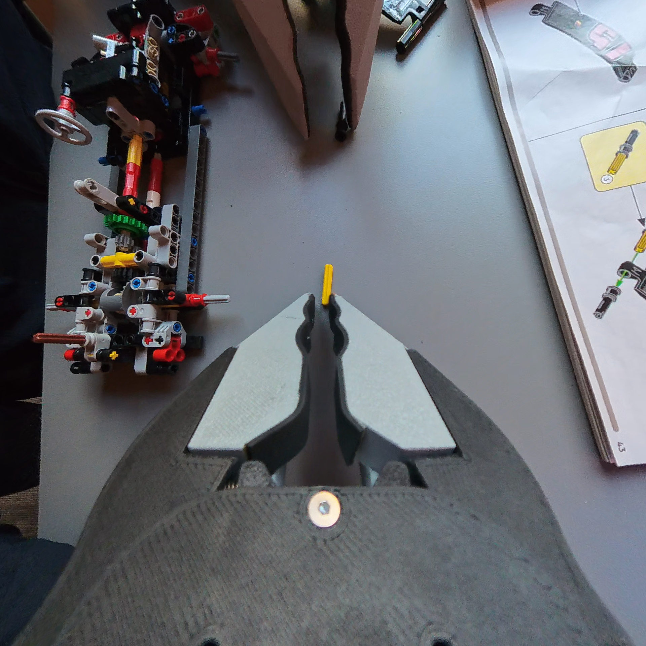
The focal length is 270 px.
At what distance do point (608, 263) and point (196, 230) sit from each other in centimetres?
22.1

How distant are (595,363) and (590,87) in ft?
0.44

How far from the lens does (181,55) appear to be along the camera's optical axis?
0.592 ft

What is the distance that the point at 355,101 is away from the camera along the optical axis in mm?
150

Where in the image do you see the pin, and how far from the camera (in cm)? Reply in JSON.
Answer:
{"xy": [341, 126], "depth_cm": 16.4}

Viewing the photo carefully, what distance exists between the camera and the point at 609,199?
4.97 inches

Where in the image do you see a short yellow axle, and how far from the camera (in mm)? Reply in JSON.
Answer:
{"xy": [327, 281], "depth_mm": 151}

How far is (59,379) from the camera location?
19.3cm

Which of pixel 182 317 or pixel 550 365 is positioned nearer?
pixel 550 365

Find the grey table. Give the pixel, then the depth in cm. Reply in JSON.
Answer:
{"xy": [402, 227], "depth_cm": 15.1}

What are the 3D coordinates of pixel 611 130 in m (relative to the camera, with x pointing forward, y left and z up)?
(0.129, -0.138, 0.092)

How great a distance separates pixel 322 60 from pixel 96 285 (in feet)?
0.66

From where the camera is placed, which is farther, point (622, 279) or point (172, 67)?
point (172, 67)

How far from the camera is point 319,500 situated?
0.05m

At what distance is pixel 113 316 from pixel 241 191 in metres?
0.11

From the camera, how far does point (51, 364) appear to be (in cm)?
19.6

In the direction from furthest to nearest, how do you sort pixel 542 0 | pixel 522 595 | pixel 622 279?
pixel 542 0, pixel 622 279, pixel 522 595

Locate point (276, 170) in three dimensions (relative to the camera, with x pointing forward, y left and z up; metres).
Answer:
(0.175, 0.030, 0.098)

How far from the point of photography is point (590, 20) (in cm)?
13.8

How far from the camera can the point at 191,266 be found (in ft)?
0.57
